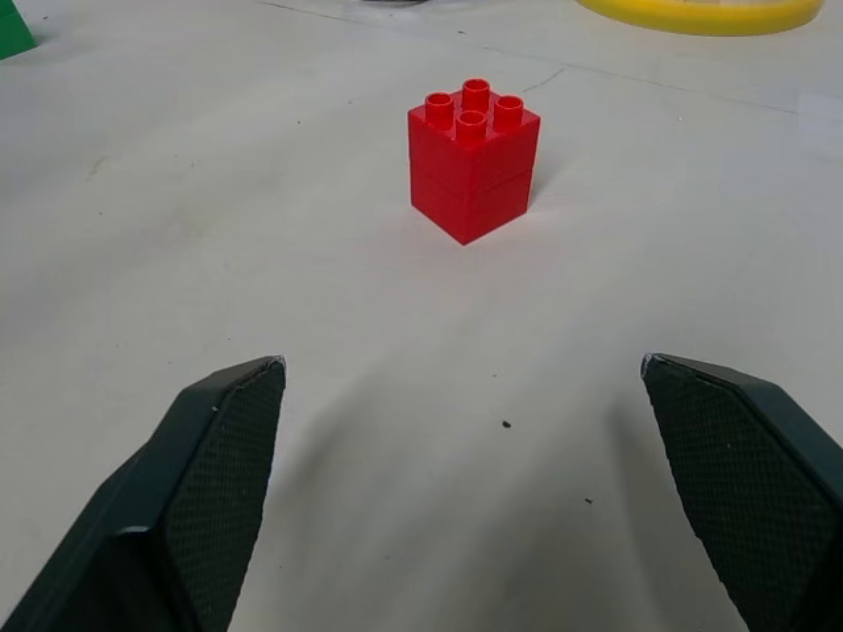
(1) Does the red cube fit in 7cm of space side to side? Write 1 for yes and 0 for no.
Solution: 1
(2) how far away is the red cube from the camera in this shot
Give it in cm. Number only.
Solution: 15.2
